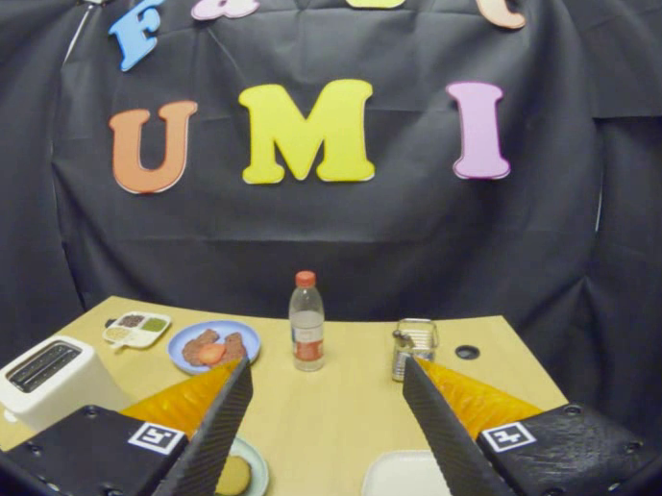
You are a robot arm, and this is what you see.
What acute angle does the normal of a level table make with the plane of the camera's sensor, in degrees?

17 degrees.

